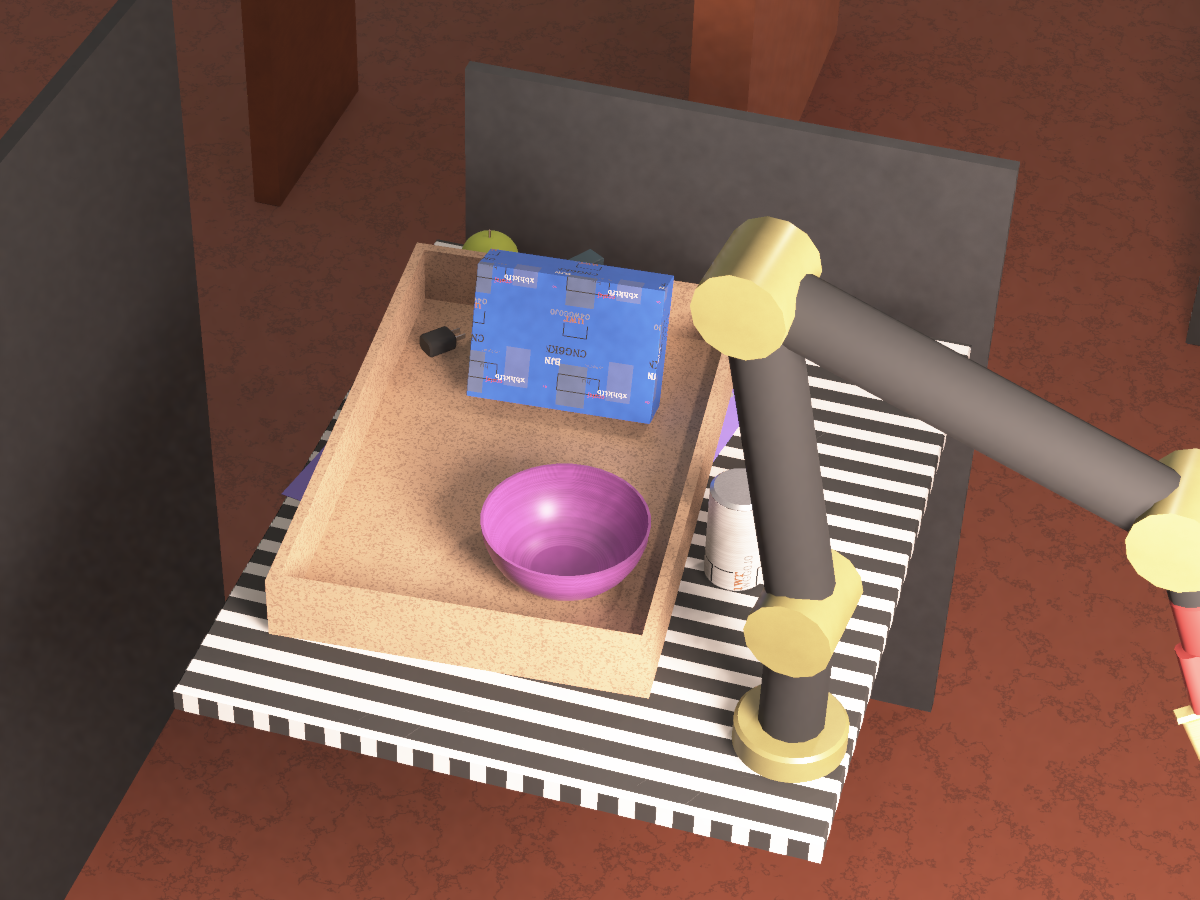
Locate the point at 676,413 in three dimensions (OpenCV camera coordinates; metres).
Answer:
(0.087, -0.042, 2.984)

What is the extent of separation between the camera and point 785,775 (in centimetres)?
255.1

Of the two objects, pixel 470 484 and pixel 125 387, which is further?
pixel 125 387

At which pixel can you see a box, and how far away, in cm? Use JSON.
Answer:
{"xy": [569, 335], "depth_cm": 291.6}

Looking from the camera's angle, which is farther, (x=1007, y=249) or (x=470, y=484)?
(x=1007, y=249)

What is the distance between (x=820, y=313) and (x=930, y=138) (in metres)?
2.648

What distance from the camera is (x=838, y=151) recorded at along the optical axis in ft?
10.357

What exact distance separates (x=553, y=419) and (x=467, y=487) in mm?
152

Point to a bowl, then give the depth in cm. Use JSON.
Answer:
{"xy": [565, 530], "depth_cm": 281.3}

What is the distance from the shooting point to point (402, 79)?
491.7cm

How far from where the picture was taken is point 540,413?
9.769 ft

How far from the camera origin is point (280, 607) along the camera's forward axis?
2671 millimetres

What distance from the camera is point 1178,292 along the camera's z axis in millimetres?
4477

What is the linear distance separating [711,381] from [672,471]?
0.168m

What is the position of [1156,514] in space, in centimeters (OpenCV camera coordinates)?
(47.9, 5.6, 225.0)

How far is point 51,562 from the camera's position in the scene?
123.22 inches

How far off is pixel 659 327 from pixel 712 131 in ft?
1.301

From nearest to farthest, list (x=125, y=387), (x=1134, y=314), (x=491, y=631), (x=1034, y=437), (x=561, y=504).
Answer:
(x=1034, y=437), (x=491, y=631), (x=561, y=504), (x=125, y=387), (x=1134, y=314)

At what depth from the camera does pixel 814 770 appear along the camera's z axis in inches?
100.45
